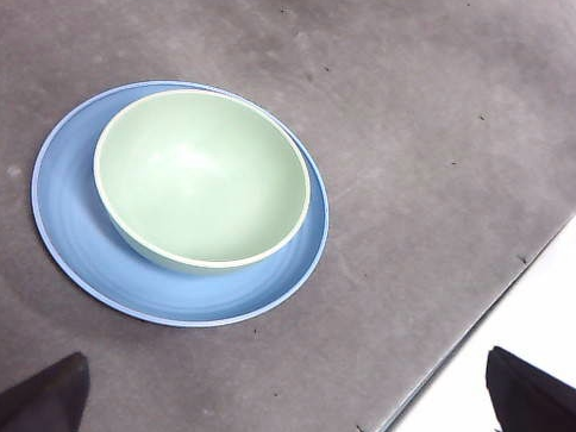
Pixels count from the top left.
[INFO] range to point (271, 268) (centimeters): 38.2
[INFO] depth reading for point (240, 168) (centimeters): 40.7
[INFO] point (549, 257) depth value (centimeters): 47.5
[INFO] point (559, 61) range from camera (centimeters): 65.3
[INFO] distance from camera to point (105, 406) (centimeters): 31.1
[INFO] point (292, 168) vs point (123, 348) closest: point (123, 348)
